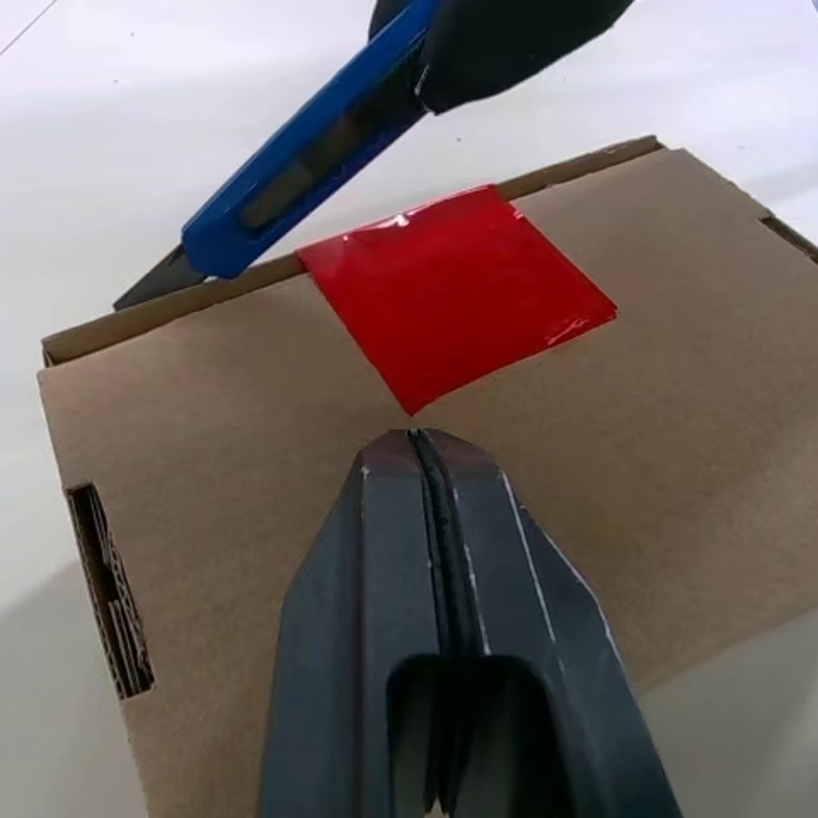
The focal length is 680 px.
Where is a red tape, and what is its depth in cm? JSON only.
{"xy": [452, 290], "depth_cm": 13.7}
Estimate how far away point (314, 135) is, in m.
0.116
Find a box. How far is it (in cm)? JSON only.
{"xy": [704, 447], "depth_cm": 10.9}
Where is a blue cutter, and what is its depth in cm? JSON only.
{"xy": [368, 103], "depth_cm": 11.5}
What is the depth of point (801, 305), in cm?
12.8
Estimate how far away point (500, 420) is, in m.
0.115
